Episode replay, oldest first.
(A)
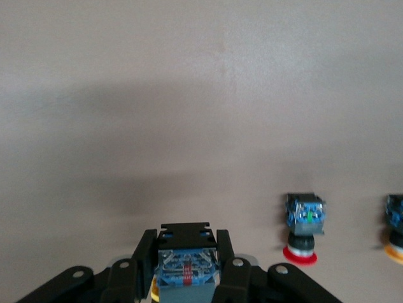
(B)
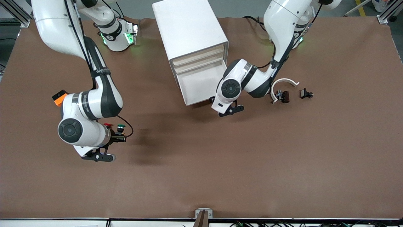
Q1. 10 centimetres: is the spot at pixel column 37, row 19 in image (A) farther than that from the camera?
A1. Yep

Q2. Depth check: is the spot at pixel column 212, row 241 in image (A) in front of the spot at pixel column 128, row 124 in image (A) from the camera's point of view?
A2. Yep

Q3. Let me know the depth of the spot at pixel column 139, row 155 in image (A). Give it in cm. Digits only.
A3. 26.8

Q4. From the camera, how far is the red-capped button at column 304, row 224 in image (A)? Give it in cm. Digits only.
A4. 26.7

